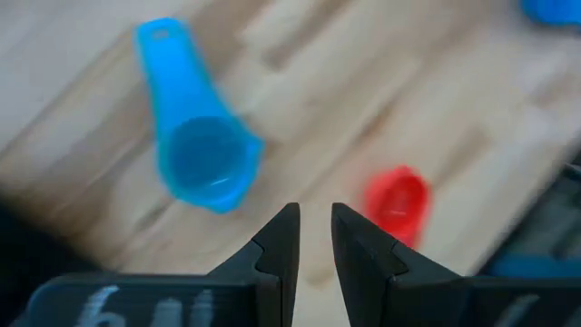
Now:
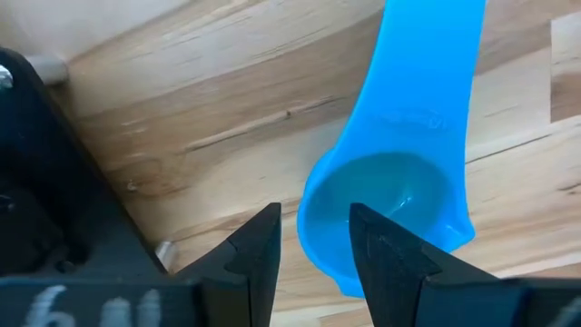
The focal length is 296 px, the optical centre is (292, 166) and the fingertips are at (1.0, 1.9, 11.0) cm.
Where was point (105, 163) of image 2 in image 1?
[40, 221]
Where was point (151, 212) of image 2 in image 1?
[86, 242]
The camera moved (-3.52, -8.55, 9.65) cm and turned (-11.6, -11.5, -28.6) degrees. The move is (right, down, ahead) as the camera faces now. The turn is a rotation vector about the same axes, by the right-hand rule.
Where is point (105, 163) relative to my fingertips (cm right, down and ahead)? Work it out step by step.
Same point in image 1: (40, 221)
Lens distortion: small
Without the rotation = (40, 221) rotated by (11.6, 11.5, 28.6) degrees = (140, 60)
Disparity in y = 60 - 163 = -103 px
Pixels from centre = 60 - 166 = -106 px
Depth = (focal length × move down - pixels from centre × move ahead) / disparity = (296 × (-8.55) - (-106) × 9.65) / (-103) = (-2530.8 - (-1022.9)) / (-103) = -1507.9 / (-103) = 14.6 cm
Right of the camera = (x - centre x) × depth / focal length = (105 - 292) × 14.6 / 296 = -9.2 cm
Down from the camera = (y - centre y) × depth / focal length = (163 - 166) × 14.6 / 296 = -0.1 cm
From the fingertips = (right, down, depth) - fingertips = (-9.2, -0.1, 14.6) - (1.0, 1.9, 11.0) = (-10.2, -2.0, 3.6) cm
Between the fingers? no
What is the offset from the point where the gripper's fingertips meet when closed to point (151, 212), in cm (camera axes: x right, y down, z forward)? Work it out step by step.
Same point in image 1: (86, 242)
Lens distortion: small
Without the rotation = (86, 242) rotated by (11.6, 11.5, 28.6) degrees = (166, 96)
Disparity in y = 96 - 212 = -116 px
Pixels from centre = 96 - 166 = -70 px
Depth = (focal length × move down - pixels from centre × move ahead) / disparity = (296 × (-8.55) - (-70) × 9.65) / (-116) = (-2530.8 - (-675.5)) / (-116) = -1855.3 / (-116) = 16.0 cm
Right of the camera = (x - centre x) × depth / focal length = (151 - 292) × 16.0 / 296 = -7.6 cm
Down from the camera = (y - centre y) × depth / focal length = (212 - 166) × 16.0 / 296 = 2.5 cm
From the fingertips = (right, down, depth) - fingertips = (-7.6, 2.5, 16.0) - (1.0, 1.9, 11.0) = (-8.6, 0.6, 5.0) cm
Between the fingers? no
